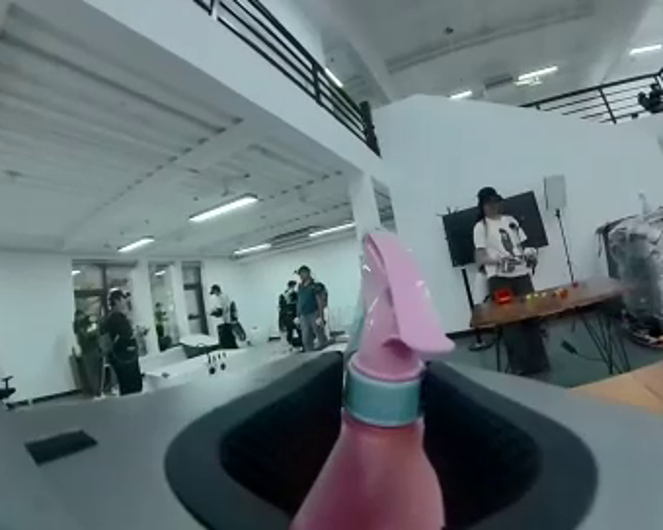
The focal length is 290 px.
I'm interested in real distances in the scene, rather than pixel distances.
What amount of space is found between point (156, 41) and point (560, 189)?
11.873ft

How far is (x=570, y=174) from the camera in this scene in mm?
2541

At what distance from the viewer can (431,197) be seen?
11.496 feet

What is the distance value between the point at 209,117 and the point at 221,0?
39.05 inches

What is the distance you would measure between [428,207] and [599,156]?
87.71 inches

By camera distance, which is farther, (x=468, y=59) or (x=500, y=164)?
(x=468, y=59)

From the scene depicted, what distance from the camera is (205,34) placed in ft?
4.72

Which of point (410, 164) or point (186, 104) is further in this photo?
point (410, 164)

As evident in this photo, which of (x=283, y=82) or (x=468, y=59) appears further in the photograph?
(x=468, y=59)

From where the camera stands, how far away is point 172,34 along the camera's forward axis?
4.016 feet

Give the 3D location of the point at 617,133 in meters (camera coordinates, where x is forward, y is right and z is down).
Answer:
(2.224, 3.327, -1.449)

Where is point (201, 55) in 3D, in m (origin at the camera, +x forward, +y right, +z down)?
(1.406, -0.800, -1.155)

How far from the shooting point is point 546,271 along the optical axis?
2759 millimetres

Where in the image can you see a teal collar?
[381, 392]

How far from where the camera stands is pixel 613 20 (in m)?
2.71

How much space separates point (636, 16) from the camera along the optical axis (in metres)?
2.38

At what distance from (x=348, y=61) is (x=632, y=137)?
451.1cm

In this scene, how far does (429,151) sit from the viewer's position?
11.331ft
